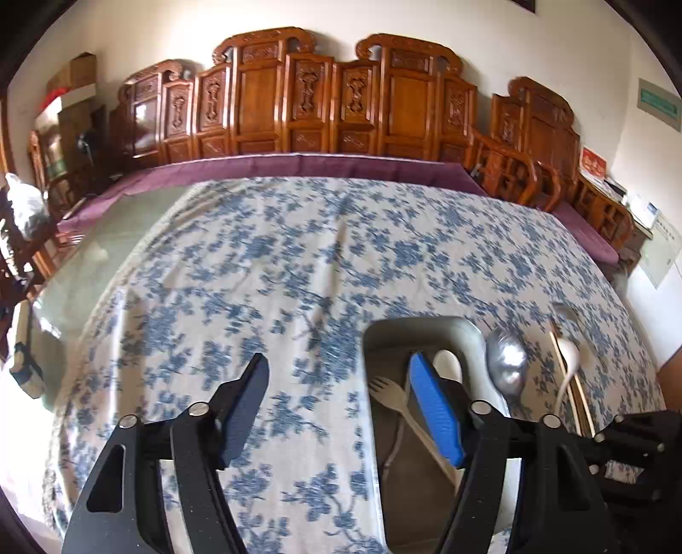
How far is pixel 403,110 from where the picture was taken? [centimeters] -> approximately 97.1 cm
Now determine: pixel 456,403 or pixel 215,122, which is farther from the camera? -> pixel 215,122
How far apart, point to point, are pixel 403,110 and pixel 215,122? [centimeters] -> approximately 90.3 cm
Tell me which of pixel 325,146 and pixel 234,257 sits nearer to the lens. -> pixel 234,257
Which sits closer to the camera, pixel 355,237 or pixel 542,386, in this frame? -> pixel 542,386
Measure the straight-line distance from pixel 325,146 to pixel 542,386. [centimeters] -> approximately 119.0 cm
